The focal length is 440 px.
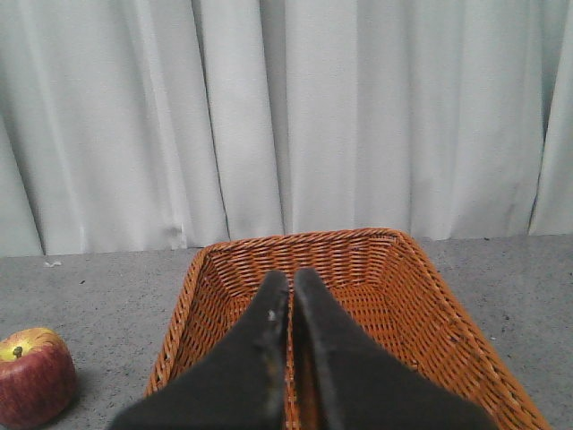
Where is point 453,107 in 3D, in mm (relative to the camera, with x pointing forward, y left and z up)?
(572, -214, 116)

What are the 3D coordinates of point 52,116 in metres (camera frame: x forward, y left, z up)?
(0.593, 0.312, 0.108)

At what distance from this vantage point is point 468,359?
12.82 inches

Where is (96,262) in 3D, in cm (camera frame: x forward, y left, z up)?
(63.8, 27.4, -9.3)

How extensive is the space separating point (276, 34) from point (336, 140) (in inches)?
6.03

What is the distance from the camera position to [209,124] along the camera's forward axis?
23.14 inches

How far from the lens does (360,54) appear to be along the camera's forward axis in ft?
1.772

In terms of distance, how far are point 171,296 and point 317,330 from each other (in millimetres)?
489

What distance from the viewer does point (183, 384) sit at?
6.1 centimetres

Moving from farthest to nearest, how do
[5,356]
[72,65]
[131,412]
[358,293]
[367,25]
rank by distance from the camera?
[72,65], [367,25], [358,293], [5,356], [131,412]

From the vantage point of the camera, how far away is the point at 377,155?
1.951 ft

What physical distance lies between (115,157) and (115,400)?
336 mm

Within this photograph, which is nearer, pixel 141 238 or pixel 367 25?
pixel 367 25

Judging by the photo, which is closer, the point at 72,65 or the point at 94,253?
the point at 72,65

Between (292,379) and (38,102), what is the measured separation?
0.630 metres

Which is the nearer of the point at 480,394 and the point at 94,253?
the point at 480,394

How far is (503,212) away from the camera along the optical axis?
607mm

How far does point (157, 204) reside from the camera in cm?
63.7

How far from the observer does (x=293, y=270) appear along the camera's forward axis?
507 millimetres

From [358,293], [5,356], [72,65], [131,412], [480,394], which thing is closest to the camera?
[131,412]

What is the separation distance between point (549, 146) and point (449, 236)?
0.171 m

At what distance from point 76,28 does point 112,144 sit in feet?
0.489

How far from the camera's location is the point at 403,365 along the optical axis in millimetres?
69
